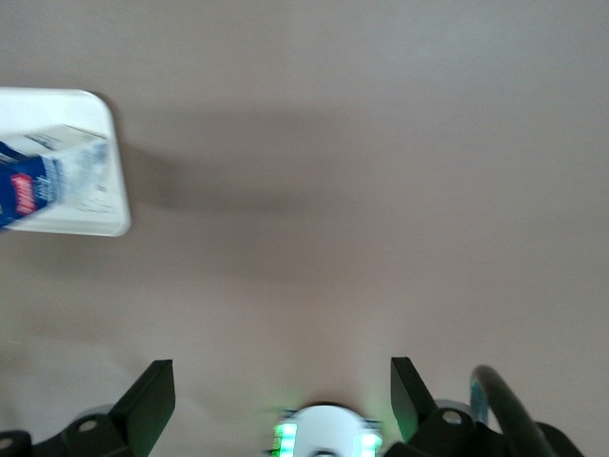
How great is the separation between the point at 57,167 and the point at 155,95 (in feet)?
0.509

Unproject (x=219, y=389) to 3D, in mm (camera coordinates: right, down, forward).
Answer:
(-169, 308, 706)

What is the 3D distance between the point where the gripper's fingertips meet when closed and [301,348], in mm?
501

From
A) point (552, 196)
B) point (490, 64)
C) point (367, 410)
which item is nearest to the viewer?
point (490, 64)

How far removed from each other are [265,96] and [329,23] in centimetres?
11.8

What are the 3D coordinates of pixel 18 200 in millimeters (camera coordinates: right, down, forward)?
(-322, -33, 407)

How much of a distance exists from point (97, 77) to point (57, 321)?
46.1cm

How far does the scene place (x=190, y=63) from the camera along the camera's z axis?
48.0 centimetres

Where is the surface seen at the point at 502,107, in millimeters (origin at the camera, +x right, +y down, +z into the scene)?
(245, -153, 456)

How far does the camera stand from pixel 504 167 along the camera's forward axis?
48.4 centimetres

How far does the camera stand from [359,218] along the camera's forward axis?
536mm

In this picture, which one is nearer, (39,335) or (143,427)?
(143,427)

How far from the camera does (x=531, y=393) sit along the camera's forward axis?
0.622 meters

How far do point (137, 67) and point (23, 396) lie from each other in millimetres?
749

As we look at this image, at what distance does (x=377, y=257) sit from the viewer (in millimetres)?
557

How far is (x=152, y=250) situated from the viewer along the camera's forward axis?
600mm

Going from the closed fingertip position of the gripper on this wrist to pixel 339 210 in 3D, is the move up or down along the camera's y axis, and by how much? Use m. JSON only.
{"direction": "up", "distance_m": 0.087}

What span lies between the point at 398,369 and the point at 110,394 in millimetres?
806

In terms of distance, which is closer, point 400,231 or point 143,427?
point 143,427

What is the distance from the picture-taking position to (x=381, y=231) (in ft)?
1.772

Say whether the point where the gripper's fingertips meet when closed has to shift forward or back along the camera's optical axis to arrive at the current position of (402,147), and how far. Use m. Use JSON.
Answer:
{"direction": "forward", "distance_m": 0.326}

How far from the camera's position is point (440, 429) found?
98 mm

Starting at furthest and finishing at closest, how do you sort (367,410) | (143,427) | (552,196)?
1. (367,410)
2. (552,196)
3. (143,427)

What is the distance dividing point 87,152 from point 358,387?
576 mm

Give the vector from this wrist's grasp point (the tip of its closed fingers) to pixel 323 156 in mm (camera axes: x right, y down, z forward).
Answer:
(33, -161, 344)

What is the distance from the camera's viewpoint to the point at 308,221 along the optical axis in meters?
0.548
